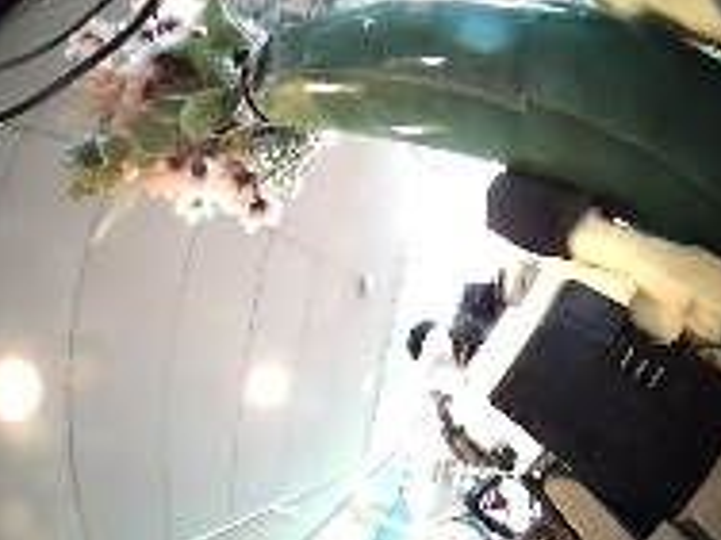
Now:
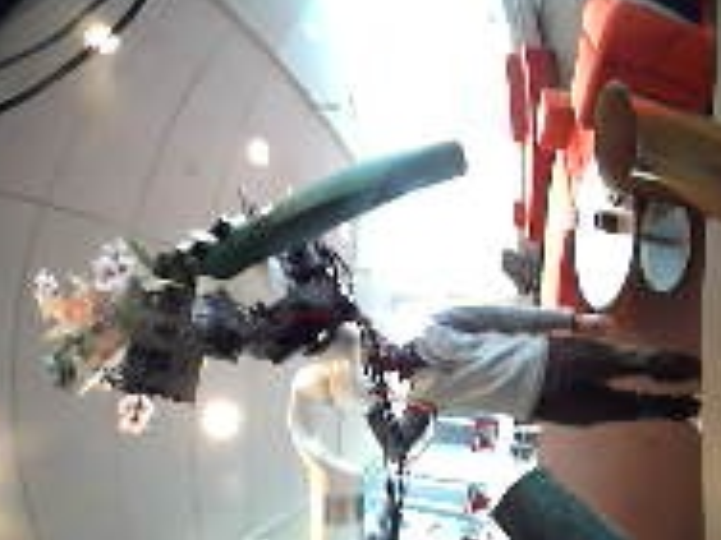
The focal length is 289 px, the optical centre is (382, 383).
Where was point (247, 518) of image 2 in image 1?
[279, 484]
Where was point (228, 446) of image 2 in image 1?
[270, 415]
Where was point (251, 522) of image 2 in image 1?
[281, 489]
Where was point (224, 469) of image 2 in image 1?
[264, 436]
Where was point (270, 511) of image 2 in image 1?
[301, 480]
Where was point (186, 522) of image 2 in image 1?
[223, 479]
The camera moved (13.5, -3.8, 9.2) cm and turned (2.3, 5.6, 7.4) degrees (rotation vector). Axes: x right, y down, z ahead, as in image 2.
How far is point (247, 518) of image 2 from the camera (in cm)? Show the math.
Match in image 1: (279, 484)
Lens distortion: too large to triangulate
Estimated depth ≈ 226.4 cm
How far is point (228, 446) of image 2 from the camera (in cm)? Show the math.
Match in image 1: (270, 415)
Lens distortion: too large to triangulate
Estimated depth ≈ 204.9 cm
